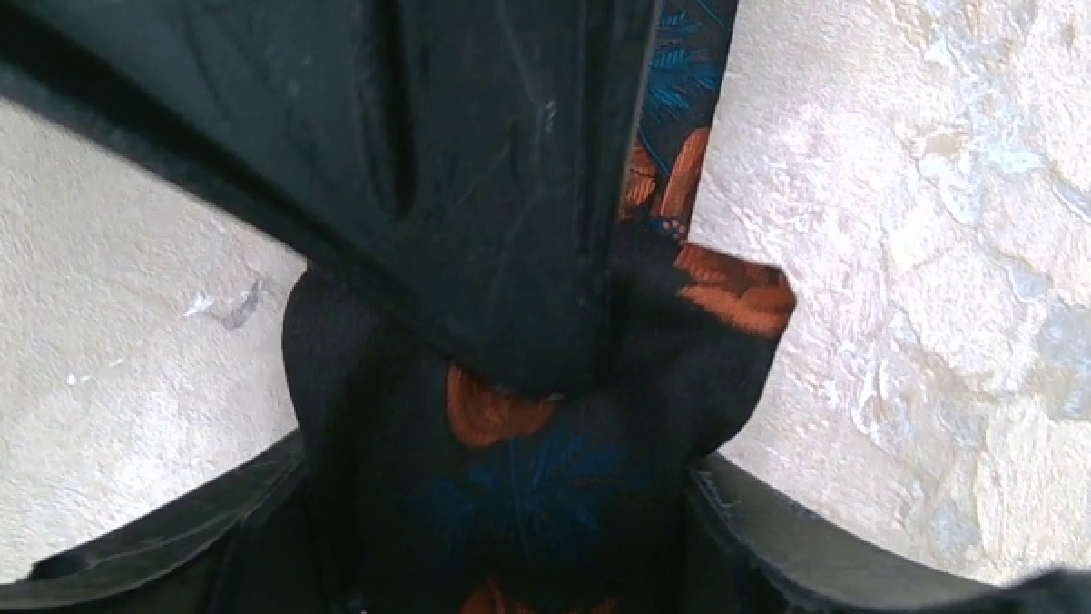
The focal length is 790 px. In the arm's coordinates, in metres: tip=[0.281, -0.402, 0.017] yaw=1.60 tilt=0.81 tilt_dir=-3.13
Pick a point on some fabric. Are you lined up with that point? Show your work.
Fabric: at (496, 502)
Going straight down, the gripper lands at: (503, 408)
Error right in the picture ≈ 0.000 m
Error up in the picture ≈ -0.005 m
Picture right, in the arm's axes = (cos(yaw), sin(yaw)) = (cos(1.60), sin(1.60)) = (-0.029, 1.000)
Picture up, in the arm's axes = (-sin(yaw), cos(yaw)) = (-1.000, -0.029)
Move = error right · picture right + error up · picture up = 0.000 · (-0.029, 1.000) + (-0.005) · (-1.000, -0.029) = (0.005, 0.000) m
Target = tip + move = (0.281, -0.402) + (0.005, 0.000) = (0.286, -0.402) m
Distance to move = √(0.005² + 0.000²) = 0.005 m
Lined up (within 0.02 m)? 0.005 < 0.02, so yes
